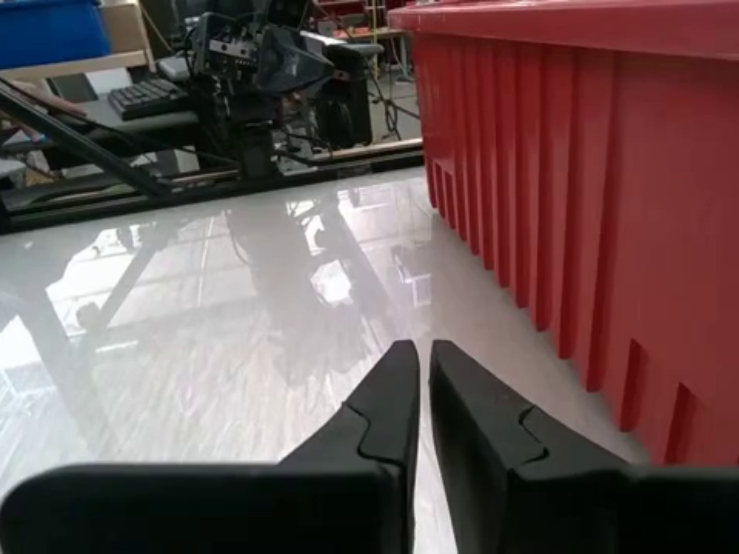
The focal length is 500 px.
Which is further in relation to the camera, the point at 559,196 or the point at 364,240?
the point at 364,240

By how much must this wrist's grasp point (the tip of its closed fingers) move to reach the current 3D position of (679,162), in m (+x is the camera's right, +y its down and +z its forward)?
(0.107, -0.063, 0.079)

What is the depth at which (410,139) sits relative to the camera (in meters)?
0.828

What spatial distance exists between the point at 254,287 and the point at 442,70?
0.882 ft

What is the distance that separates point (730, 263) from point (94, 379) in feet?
1.370

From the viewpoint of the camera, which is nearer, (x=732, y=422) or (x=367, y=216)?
(x=732, y=422)

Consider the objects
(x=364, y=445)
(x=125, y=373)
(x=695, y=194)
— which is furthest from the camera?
(x=125, y=373)

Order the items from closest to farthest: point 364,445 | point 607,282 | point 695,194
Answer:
point 364,445 < point 695,194 < point 607,282

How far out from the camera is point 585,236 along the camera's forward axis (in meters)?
0.271

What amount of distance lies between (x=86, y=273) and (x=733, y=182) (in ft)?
1.964

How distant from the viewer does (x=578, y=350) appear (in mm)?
317

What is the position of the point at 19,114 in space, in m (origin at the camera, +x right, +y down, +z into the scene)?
(-0.459, -0.213, 0.651)

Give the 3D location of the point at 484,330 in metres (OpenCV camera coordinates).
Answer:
(0.090, 0.042, 0.391)

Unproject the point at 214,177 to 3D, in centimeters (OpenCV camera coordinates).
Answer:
(-23.7, -15.2, 76.4)

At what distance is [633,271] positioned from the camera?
0.772 feet

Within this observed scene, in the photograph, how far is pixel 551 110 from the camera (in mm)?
274

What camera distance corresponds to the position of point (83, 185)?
0.788 m

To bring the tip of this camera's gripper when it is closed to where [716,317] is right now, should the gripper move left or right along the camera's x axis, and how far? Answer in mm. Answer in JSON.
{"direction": "right", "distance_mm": 122}

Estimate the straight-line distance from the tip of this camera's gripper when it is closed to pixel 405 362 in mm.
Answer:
16

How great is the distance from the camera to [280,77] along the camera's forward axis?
20.68 inches

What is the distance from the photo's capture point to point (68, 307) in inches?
19.74

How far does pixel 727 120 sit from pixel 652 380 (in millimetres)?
133

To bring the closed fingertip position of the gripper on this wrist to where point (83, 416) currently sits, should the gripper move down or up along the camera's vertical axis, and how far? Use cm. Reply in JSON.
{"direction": "down", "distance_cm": 8.1}

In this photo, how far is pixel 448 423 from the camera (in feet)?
0.280

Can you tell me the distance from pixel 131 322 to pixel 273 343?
6.00 inches

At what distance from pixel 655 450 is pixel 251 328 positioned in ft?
1.016
